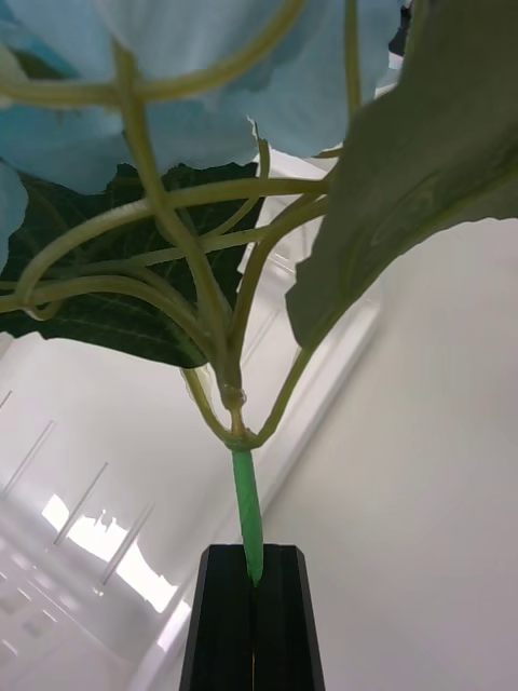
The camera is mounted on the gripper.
The estimated depth of the spot at 46,607 from the camera is 30.4 cm.
The camera sees the spot at 426,627 at a depth of 29.6 cm.
The depth of the spot at 219,498 is 32.2 cm.
From the viewpoint of this photo, the spot at 445,425 is 32.1 cm away.
The distance from the camera to the spot at 138,380 is 34.8 cm.
The distance of the spot at 426,627 from the spot at 219,498 is about 17.2 cm.
Taking depth into account, the spot at 478,405 and the spot at 445,425 are 3.0 cm apart.
